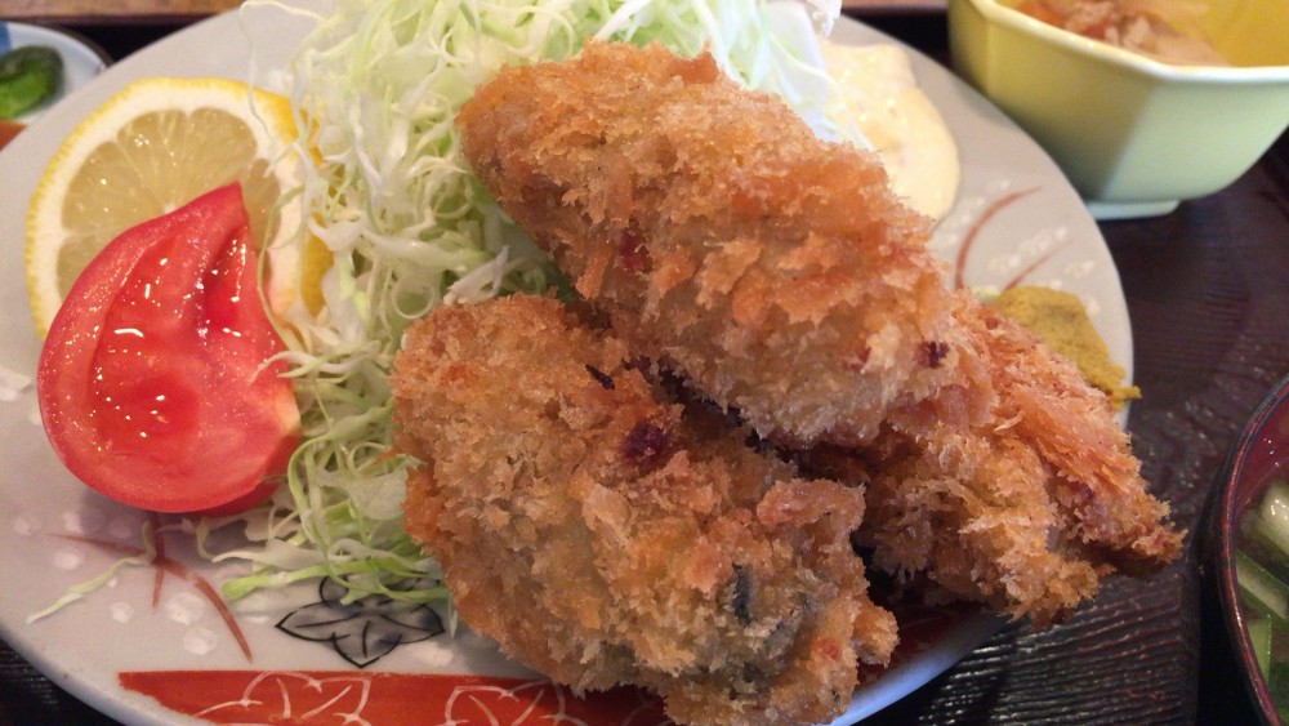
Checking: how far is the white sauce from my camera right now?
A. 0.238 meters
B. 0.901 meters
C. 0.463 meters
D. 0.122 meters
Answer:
A. 0.238 meters
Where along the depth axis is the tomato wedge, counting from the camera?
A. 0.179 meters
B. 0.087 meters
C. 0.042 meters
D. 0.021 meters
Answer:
A. 0.179 meters
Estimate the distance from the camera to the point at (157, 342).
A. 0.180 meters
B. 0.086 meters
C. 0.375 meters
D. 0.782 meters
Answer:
A. 0.180 meters
